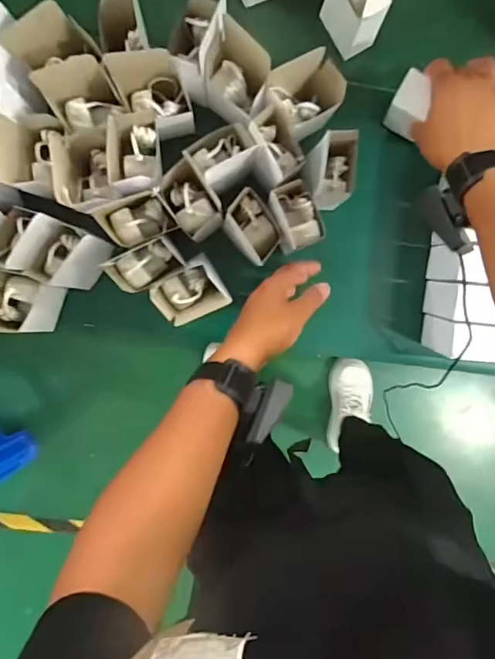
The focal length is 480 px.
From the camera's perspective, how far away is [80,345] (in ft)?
5.204

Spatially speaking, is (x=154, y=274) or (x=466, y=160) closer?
(x=466, y=160)

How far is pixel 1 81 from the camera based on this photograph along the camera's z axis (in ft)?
1.540

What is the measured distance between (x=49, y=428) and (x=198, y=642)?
4.809 feet

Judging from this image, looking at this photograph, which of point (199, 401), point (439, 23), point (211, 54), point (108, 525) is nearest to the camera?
point (108, 525)

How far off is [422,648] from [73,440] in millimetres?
1597

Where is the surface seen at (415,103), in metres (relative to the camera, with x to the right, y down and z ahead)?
(0.183, -0.248, 0.513)

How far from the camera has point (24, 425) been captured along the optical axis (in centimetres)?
149.7

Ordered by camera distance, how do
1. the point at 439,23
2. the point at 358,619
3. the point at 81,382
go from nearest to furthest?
1. the point at 358,619
2. the point at 439,23
3. the point at 81,382

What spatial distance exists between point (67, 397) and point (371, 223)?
129.1cm

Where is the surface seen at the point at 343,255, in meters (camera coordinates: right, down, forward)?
(0.133, -0.103, 0.655)

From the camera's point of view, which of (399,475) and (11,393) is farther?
(11,393)

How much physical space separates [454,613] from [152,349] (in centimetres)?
150.5

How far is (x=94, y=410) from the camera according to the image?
66.10 inches

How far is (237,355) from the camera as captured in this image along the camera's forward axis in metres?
0.459

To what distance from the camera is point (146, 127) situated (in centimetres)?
51.8

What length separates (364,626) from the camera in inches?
10.56

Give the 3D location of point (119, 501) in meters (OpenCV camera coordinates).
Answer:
(-0.099, 0.133, 0.380)

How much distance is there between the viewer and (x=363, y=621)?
0.895 feet

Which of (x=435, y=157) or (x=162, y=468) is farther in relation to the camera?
(x=435, y=157)

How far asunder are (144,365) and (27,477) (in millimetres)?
506

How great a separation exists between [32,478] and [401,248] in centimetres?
145.5

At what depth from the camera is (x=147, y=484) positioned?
39.2cm
